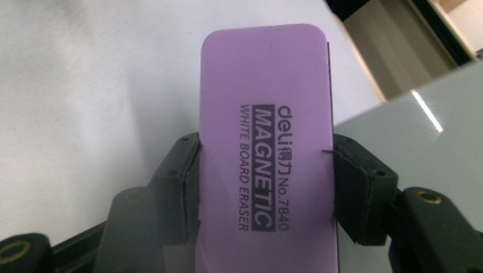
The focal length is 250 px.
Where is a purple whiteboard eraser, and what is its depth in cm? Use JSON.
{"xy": [267, 233], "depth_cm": 7.5}
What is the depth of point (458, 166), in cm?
8.9
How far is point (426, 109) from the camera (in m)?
0.10
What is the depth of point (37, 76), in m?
0.11
